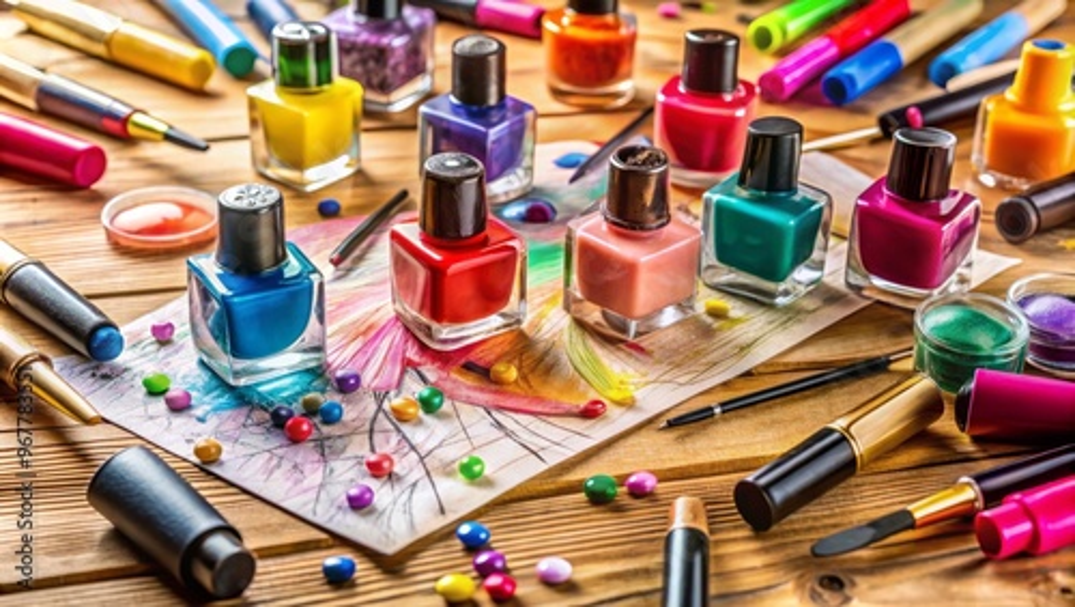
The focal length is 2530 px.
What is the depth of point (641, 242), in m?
0.834
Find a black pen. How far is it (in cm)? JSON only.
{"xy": [787, 388], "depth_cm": 81.2}
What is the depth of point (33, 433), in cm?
78.1
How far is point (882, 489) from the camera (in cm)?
76.8
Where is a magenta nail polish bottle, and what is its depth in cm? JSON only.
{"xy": [914, 222], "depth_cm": 84.4}
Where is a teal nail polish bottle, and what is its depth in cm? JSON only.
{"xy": [766, 220], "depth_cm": 85.1}
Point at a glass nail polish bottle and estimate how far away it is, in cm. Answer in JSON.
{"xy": [254, 293], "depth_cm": 79.2}
